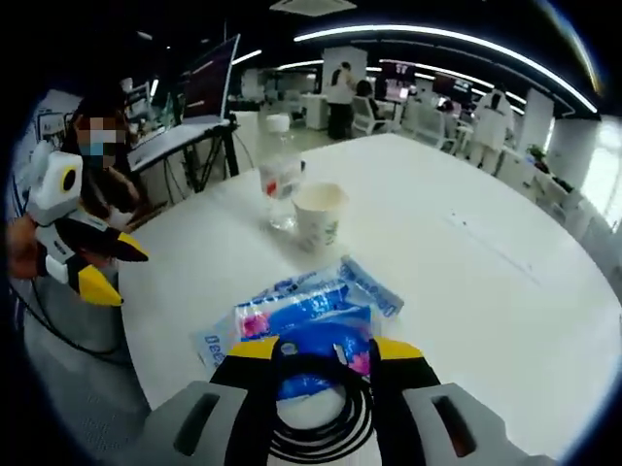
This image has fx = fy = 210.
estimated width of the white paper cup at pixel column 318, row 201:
5.7 centimetres
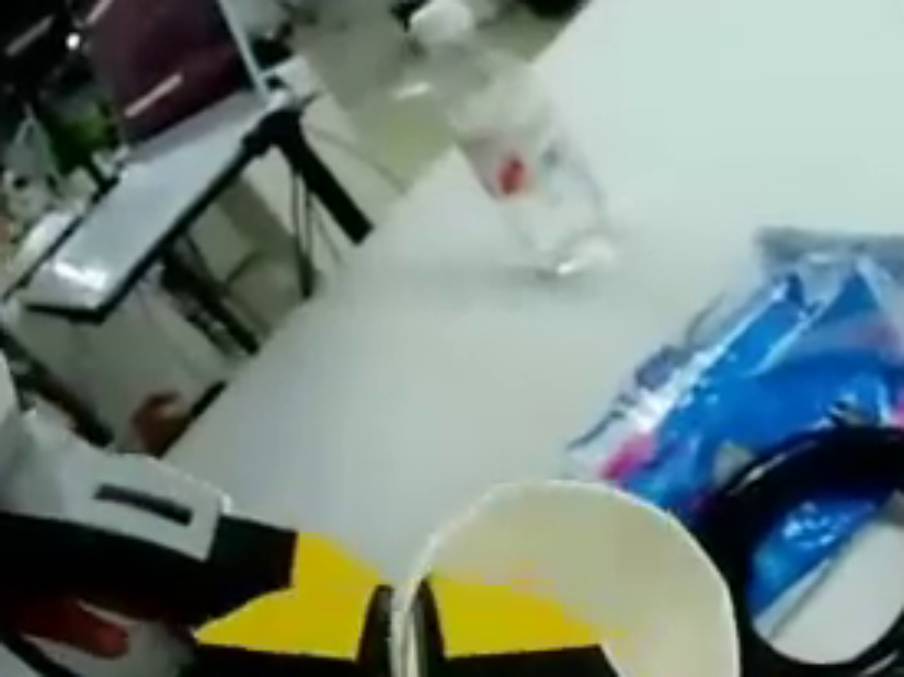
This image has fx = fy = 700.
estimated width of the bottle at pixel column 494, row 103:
5.4 centimetres
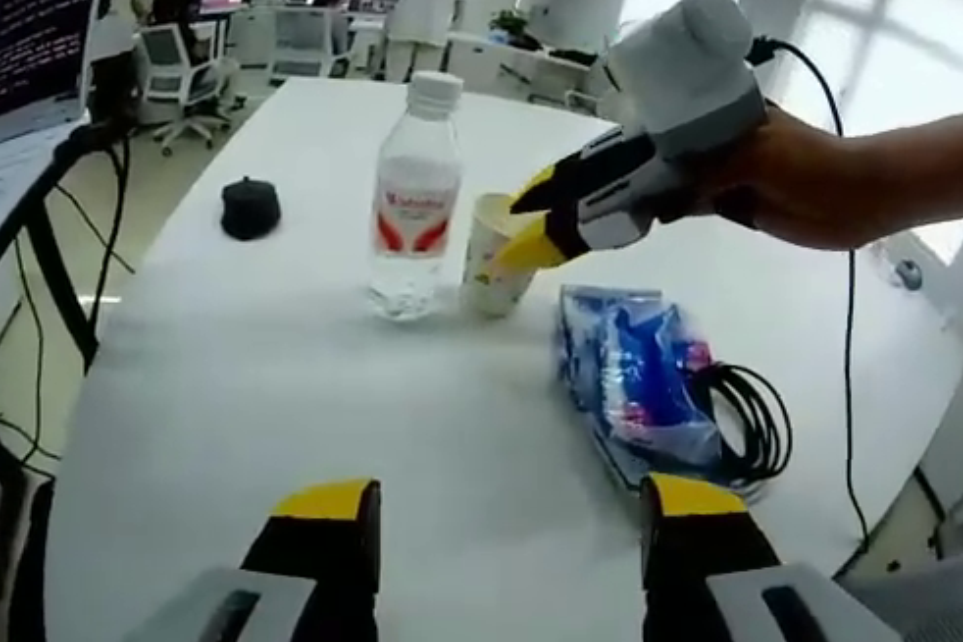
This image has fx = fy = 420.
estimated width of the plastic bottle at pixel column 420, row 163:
5.3 centimetres
